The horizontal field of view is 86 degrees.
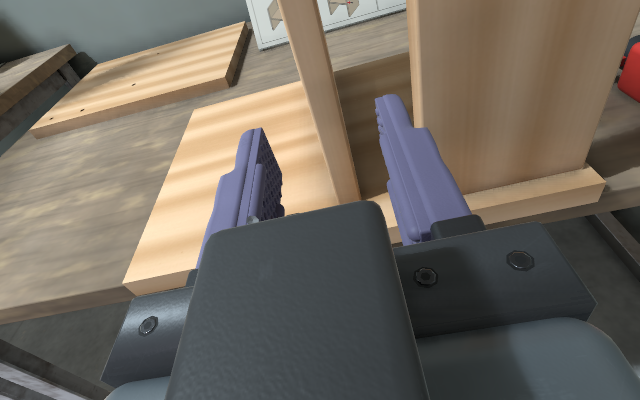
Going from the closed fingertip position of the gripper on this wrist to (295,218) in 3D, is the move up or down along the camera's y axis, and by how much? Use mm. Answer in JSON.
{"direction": "down", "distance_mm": 31}

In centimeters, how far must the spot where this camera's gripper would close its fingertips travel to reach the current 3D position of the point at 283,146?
18.5

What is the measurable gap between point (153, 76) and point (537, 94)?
1.940ft

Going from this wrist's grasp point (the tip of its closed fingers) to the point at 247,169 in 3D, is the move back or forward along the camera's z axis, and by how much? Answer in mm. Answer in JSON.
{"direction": "back", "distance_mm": 27}

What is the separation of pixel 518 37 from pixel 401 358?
18.1 cm

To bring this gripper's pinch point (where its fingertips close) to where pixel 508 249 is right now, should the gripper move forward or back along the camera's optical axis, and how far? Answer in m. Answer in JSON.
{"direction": "back", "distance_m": 0.088}

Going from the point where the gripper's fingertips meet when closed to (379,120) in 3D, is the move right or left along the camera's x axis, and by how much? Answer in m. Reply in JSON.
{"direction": "right", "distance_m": 0.021}

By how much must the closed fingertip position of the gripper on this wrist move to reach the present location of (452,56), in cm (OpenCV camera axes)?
(6.3, -4.3, 1.3)

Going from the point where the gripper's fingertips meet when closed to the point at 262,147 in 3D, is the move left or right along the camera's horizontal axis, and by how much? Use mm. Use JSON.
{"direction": "left", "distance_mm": 26}

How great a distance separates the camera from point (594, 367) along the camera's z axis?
0.163ft

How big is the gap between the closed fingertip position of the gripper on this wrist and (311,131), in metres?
0.19

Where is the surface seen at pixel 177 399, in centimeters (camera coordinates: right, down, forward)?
(-1.7, 2.4, 4.0)

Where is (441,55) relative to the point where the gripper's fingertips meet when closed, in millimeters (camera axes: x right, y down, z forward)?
(58, -43, 13)

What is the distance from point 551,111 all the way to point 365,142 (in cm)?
14.4

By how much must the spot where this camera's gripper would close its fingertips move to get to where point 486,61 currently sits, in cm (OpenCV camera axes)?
(8.1, -4.2, 1.6)

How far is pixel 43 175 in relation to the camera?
1.519 ft

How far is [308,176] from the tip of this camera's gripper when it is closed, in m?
0.14

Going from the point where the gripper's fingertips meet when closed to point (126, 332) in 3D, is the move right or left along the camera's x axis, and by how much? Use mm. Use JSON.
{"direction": "left", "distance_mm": 45}

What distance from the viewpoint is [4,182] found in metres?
0.48

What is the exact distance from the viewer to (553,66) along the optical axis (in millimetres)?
176
